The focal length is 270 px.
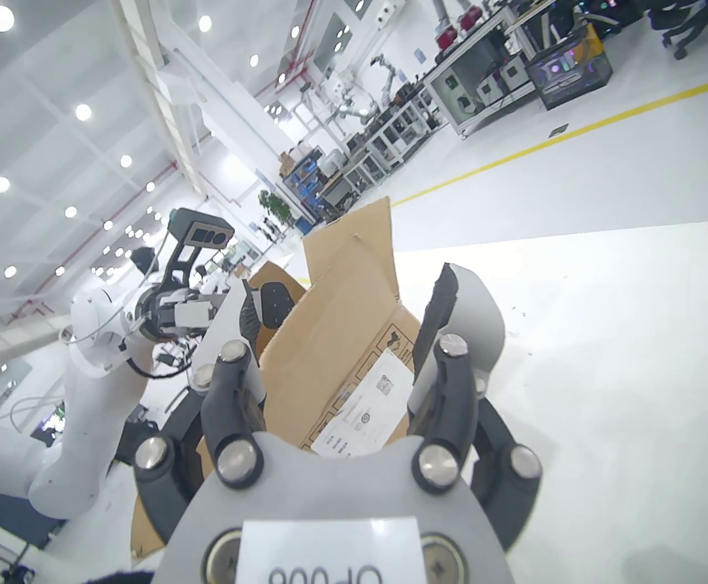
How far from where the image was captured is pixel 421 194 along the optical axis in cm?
296.6

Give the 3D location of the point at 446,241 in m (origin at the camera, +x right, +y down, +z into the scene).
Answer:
(0.761, -0.324, 1.875)

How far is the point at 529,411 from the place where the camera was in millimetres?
270

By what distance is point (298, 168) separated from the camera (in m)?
6.177

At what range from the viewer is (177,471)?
0.069 metres

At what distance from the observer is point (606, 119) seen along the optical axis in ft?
4.784

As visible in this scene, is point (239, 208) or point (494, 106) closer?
point (494, 106)

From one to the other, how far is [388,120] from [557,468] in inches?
219.64

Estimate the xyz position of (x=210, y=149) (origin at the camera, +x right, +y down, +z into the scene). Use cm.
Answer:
(-355.2, -378.9, 714.9)

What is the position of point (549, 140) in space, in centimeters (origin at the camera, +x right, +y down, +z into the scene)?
(152.0, -106.0, 177.6)

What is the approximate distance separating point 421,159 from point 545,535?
4593 millimetres

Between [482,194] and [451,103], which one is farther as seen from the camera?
[451,103]

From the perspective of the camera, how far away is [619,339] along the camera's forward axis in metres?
0.248

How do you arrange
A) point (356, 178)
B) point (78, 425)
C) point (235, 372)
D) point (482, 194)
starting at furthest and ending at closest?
point (356, 178) → point (482, 194) → point (78, 425) → point (235, 372)

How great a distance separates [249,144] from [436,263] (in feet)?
21.228

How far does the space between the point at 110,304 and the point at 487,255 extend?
23.27 inches

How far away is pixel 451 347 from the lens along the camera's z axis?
3.30 inches

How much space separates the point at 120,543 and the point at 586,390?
344.0 cm

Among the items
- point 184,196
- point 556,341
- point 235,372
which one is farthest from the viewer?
point 184,196

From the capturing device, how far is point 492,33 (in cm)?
261.3

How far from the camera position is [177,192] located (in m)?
7.201

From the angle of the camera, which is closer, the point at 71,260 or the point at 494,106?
the point at 494,106

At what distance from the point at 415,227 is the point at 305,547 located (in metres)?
2.581
